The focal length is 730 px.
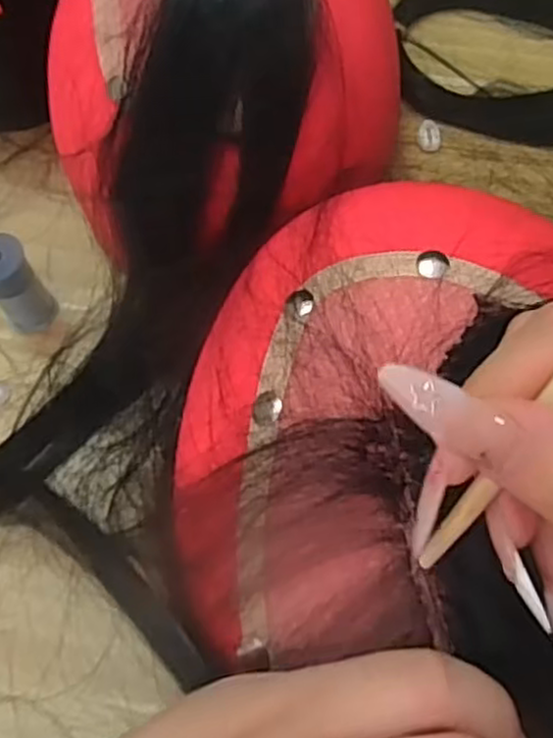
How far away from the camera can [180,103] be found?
25.7 centimetres

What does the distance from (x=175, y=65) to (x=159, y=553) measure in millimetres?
164

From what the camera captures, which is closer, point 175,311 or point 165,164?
point 165,164

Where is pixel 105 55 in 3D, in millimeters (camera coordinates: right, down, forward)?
(-65, -118, 265)

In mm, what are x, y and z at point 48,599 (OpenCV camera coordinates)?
(-82, 80, 304)

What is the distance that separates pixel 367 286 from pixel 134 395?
129mm

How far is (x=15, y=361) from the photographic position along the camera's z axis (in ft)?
1.10

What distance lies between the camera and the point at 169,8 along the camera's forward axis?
24.8cm

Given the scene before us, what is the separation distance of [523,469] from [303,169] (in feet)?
0.56

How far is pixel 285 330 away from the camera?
0.22 meters

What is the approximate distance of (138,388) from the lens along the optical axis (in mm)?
305

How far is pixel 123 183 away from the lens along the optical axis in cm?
27.9

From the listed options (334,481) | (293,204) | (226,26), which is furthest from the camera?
(293,204)

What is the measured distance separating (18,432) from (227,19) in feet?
0.62

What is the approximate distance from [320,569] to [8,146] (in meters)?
0.29

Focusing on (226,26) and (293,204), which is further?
(293,204)

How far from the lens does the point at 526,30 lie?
0.39m

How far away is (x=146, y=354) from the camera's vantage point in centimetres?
30.1

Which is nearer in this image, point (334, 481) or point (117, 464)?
point (334, 481)

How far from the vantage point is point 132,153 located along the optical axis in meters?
0.27

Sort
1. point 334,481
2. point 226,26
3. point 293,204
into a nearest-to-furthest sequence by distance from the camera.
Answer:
point 334,481, point 226,26, point 293,204

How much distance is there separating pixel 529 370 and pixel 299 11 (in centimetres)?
17.4

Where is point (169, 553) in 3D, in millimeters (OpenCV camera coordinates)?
(-32, 54, 250)
